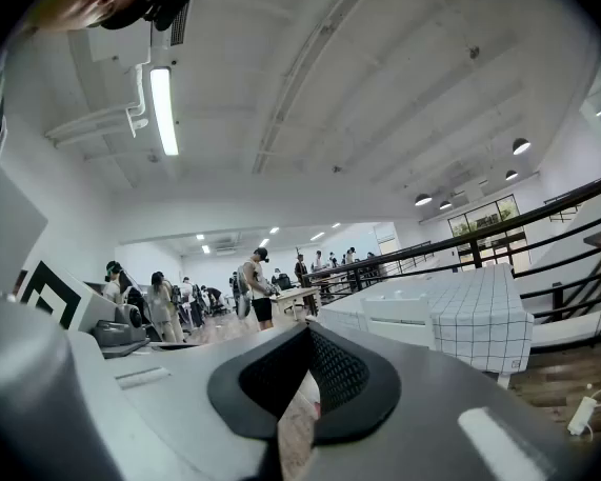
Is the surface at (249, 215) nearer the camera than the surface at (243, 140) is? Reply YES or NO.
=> NO
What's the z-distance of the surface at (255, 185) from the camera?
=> That's 3.2 m.
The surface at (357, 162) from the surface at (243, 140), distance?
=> Just about 2.8 m.
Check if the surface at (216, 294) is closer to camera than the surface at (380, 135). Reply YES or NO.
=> NO
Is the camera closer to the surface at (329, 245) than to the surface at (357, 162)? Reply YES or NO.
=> NO
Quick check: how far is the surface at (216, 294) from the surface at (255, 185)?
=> Straight line: 4.5 m.
